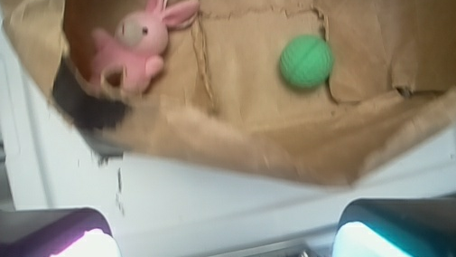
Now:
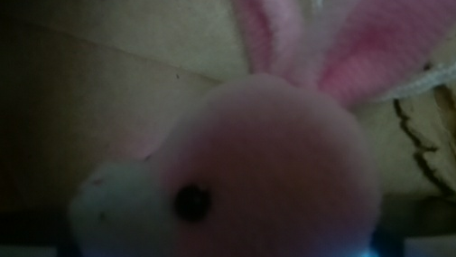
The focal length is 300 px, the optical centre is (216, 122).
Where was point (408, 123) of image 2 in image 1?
[194, 39]
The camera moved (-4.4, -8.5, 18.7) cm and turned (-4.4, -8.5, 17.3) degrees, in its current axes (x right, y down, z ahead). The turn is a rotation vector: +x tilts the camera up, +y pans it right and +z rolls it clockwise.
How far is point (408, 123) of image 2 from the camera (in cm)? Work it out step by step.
In image 1: (194, 39)
Lens distortion: too large to triangulate
Estimated depth ≈ 5.9 cm
